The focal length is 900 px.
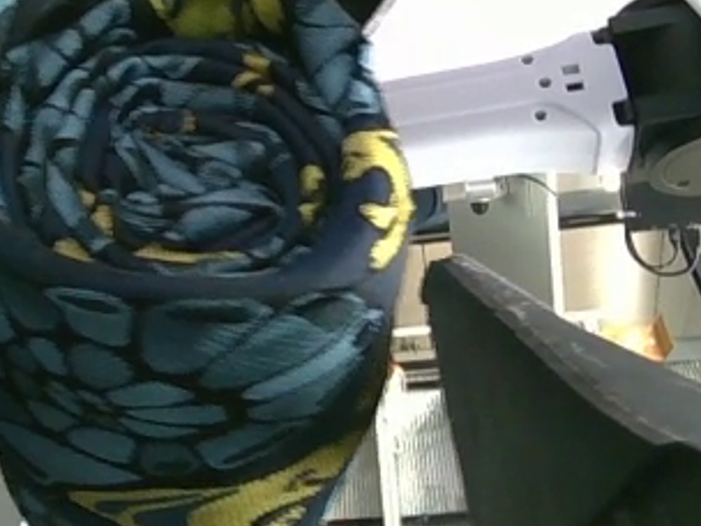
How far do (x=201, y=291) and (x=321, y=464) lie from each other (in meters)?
0.035

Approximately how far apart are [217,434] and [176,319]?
0.018 meters

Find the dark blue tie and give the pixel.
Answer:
(155, 264)

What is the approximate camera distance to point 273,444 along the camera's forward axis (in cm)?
10.3

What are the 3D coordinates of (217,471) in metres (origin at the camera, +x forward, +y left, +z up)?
(0.103, 0.015, -0.023)

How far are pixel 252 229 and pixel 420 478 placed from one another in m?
4.172

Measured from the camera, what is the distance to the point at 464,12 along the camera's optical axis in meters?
0.744

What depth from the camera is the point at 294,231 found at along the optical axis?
0.103 metres

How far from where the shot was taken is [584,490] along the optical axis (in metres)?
0.093

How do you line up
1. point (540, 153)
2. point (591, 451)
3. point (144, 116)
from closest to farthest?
point (591, 451)
point (144, 116)
point (540, 153)

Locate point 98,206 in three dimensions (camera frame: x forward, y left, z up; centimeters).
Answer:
(10.3, 3.0, 0.6)

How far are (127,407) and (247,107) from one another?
4.5 cm

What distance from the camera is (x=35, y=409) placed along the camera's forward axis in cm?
9.9

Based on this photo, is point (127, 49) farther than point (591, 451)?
Yes

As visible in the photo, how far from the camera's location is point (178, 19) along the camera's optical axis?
130 millimetres

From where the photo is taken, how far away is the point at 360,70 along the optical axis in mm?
124

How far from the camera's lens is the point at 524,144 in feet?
1.514
